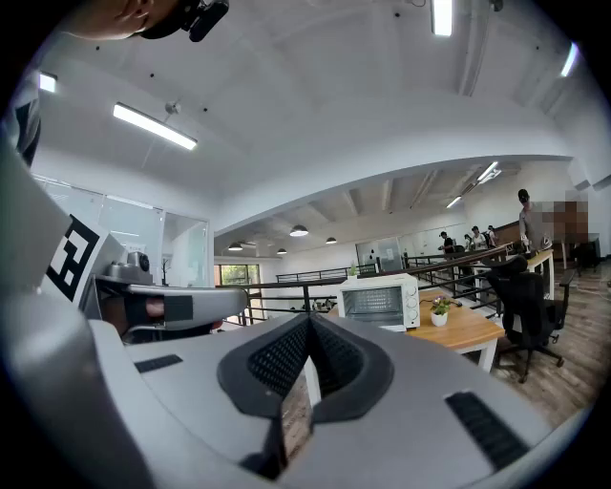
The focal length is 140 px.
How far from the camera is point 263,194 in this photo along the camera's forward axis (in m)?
2.368

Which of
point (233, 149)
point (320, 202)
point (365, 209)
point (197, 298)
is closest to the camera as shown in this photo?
point (197, 298)

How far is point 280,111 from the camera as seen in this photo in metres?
1.805

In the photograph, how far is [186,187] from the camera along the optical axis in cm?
233.3

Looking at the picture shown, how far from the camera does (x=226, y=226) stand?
2.698 m

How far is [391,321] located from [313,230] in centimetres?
623.9

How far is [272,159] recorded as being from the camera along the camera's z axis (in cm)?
243.4

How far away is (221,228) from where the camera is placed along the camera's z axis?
9.044 feet

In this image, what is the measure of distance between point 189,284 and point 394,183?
6.440 m

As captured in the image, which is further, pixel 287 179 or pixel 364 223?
pixel 364 223

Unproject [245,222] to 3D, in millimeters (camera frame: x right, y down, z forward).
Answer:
(-1207, -374, 2576)

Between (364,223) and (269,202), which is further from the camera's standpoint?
(364,223)

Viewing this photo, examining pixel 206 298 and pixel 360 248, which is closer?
pixel 206 298

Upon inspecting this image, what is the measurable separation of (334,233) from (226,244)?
4.718 m

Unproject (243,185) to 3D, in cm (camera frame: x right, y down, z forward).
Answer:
(-134.0, -114.1, 267.8)

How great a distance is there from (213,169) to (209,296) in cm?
352.1

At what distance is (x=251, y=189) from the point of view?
2.547m

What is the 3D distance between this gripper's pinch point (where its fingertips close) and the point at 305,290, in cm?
185.3

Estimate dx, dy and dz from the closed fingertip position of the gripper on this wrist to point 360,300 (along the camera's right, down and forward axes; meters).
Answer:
(0.362, 0.359, 0.840)

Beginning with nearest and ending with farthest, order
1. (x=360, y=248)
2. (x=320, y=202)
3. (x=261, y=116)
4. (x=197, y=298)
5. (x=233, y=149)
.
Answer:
(x=197, y=298) → (x=261, y=116) → (x=233, y=149) → (x=320, y=202) → (x=360, y=248)

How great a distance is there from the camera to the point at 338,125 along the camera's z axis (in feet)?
6.401

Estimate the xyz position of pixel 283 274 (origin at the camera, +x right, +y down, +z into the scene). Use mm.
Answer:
(-1323, 1614, 6957)

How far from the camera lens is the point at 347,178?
177.1 cm

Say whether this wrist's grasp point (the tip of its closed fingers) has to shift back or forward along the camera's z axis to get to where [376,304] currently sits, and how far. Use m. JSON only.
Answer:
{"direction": "forward", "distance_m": 0.787}

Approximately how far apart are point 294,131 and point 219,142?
1366 millimetres

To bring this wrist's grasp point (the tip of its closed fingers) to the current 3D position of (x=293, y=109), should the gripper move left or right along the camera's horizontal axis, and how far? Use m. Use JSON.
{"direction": "left", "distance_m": 0.252}

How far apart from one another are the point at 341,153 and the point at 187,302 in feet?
7.525
